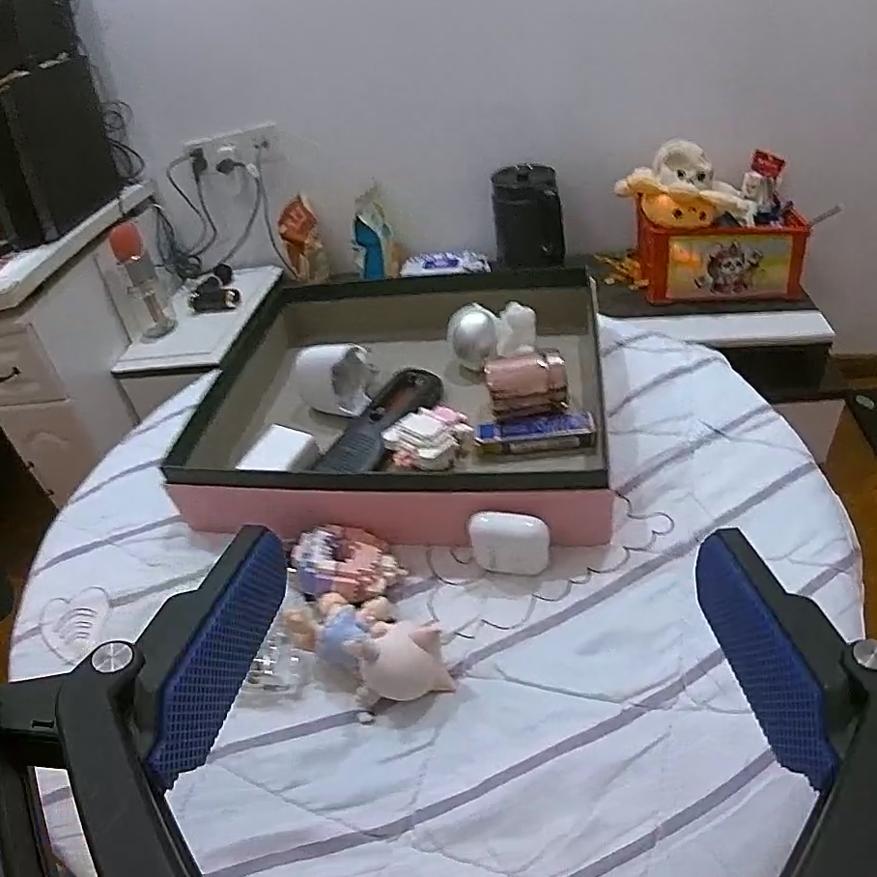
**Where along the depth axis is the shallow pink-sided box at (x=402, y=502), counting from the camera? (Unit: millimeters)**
323

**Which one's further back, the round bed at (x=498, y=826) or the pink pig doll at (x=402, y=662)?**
pink pig doll

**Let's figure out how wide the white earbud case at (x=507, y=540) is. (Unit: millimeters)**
43

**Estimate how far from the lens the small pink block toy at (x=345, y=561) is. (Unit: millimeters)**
325

